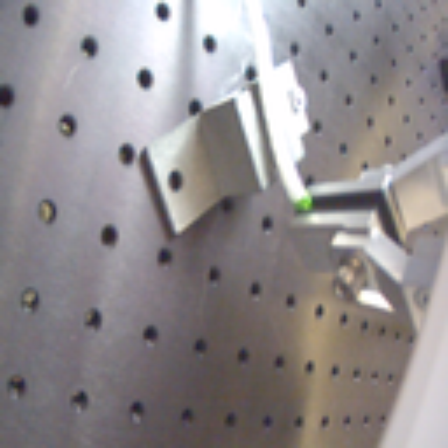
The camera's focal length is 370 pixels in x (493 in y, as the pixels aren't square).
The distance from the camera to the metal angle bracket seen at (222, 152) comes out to fifteen centimetres.
